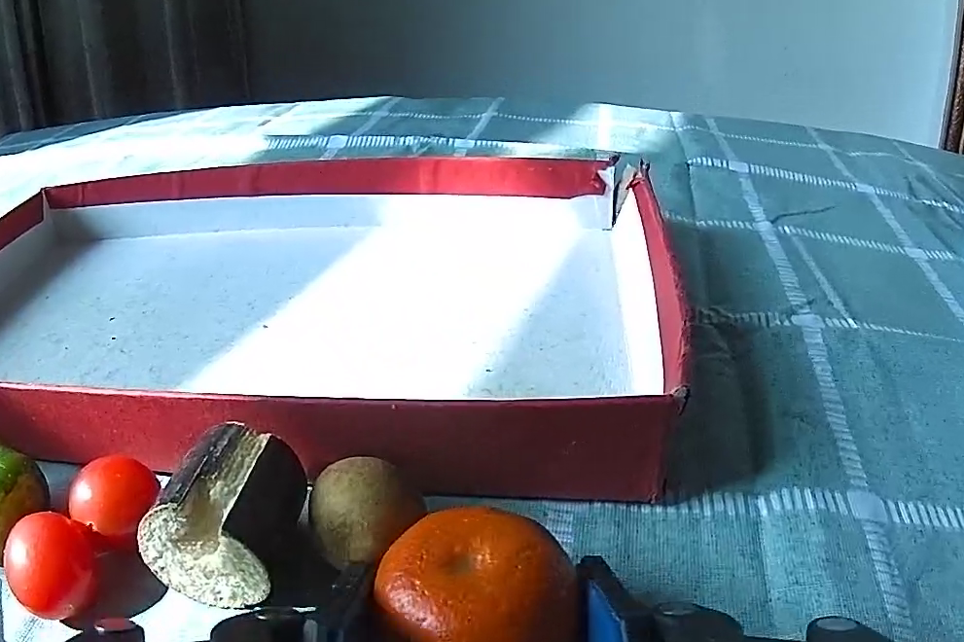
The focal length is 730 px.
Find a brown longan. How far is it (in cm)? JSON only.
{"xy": [363, 508], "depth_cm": 16.5}
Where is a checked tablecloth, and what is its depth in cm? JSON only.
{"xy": [922, 459], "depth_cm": 20.0}
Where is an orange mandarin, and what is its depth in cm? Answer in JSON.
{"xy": [480, 605], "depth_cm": 12.4}
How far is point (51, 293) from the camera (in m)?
0.307
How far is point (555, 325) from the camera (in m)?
0.268
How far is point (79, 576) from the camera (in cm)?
15.7
